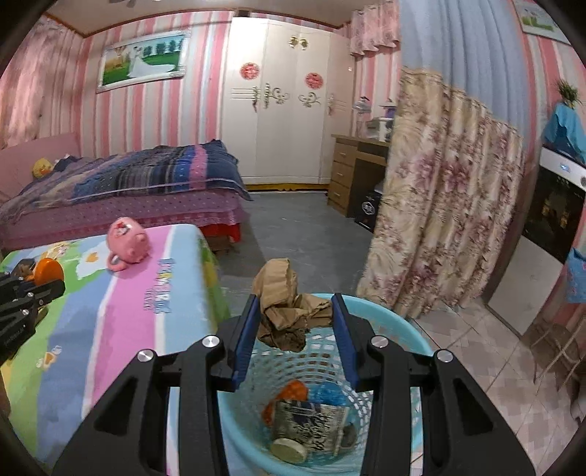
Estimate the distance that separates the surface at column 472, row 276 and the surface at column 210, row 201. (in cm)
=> 134.4 cm.
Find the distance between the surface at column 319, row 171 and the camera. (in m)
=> 2.704 m.
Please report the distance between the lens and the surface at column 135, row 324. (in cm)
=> 23.3 cm.
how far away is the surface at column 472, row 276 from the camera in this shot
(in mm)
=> 820 mm.
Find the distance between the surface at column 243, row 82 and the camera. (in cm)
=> 192.4 cm.
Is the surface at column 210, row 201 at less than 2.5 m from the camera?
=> Yes.
